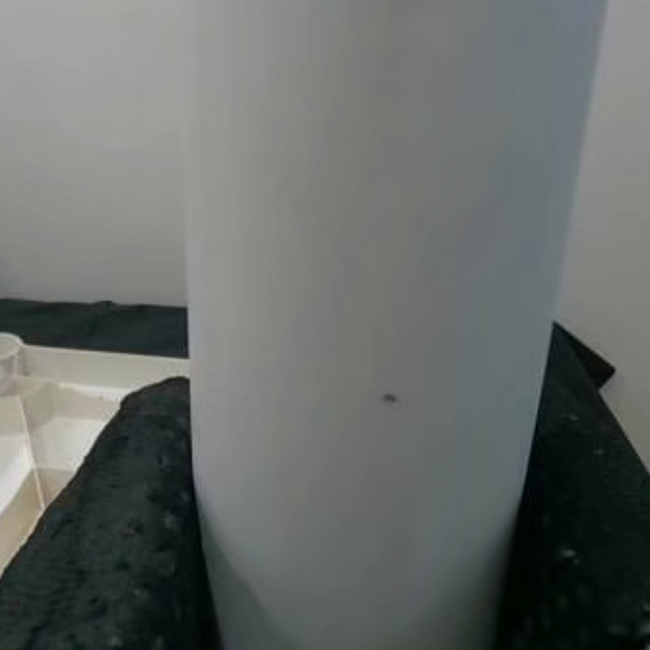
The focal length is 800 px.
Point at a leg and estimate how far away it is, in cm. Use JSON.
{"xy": [387, 352], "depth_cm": 5.7}
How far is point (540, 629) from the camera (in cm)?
6.4
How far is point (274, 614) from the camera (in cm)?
6.8
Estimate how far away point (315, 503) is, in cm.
6.2
